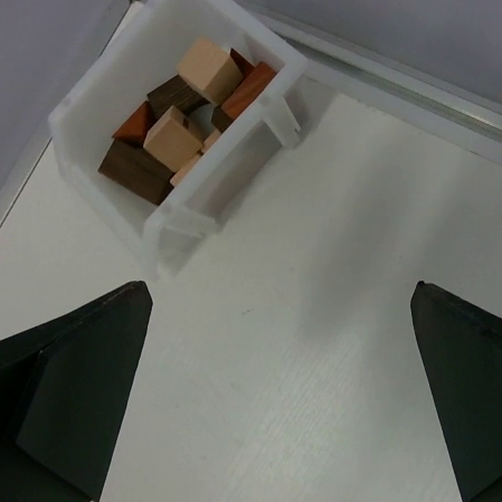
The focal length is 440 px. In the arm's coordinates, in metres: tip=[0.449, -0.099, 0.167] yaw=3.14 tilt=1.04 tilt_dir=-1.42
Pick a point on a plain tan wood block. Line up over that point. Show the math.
Plain tan wood block: at (208, 68)
Where the gripper would land: (344, 300)
Gap right in the image: about -0.078 m
Gap up in the image: about 0.155 m
Image right, in the arm's axes = (cos(yaw), sin(yaw)) = (cos(3.14), sin(3.14)) = (-1.000, 0.002)
Image up, in the arm's axes = (-sin(yaw), cos(yaw)) = (-0.002, -1.000)
Move = gap right * image right + gap up * image up = -0.078 * (-1.000, 0.002) + 0.155 * (-0.002, -1.000) = (0.078, -0.155) m
Goal = tip + move = (0.449, -0.099) + (0.078, -0.155) = (0.527, -0.254) m
Distance to move = sqrt(0.078^2 + (-0.155)^2) = 0.174 m
Already lined up (within 0.02 m)? 0.174 >= 0.02, so no
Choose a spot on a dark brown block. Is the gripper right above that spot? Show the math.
Dark brown block: at (173, 93)
Where the gripper would land: (344, 300)
Gap right in the image: about -0.119 m
Gap up in the image: about 0.157 m
Image right, in the arm's axes = (cos(yaw), sin(yaw)) = (cos(3.14), sin(3.14)) = (-1.000, 0.002)
Image up, in the arm's axes = (-sin(yaw), cos(yaw)) = (-0.002, -1.000)
Move = gap right * image right + gap up * image up = -0.119 * (-1.000, 0.002) + 0.157 * (-0.002, -1.000) = (0.119, -0.157) m
Goal = tip + move = (0.449, -0.099) + (0.119, -0.157) = (0.568, -0.256) m
Distance to move = sqrt(0.119^2 + (-0.157)^2) = 0.197 m
Lined up (within 0.02 m)? 0.197 >= 0.02, so no
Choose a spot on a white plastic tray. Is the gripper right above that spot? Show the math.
White plastic tray: at (188, 9)
Where the gripper would land: (344, 300)
Gap right in the image: about -0.097 m
Gap up in the image: about 0.207 m
Image right, in the arm's axes = (cos(yaw), sin(yaw)) = (cos(3.14), sin(3.14)) = (-1.000, 0.002)
Image up, in the arm's axes = (-sin(yaw), cos(yaw)) = (-0.002, -1.000)
Move = gap right * image right + gap up * image up = -0.097 * (-1.000, 0.002) + 0.207 * (-0.002, -1.000) = (0.097, -0.207) m
Goal = tip + move = (0.449, -0.099) + (0.097, -0.207) = (0.546, -0.306) m
Distance to move = sqrt(0.097^2 + (-0.207)^2) = 0.229 m
Lined up (within 0.02 m)? 0.229 >= 0.02, so no
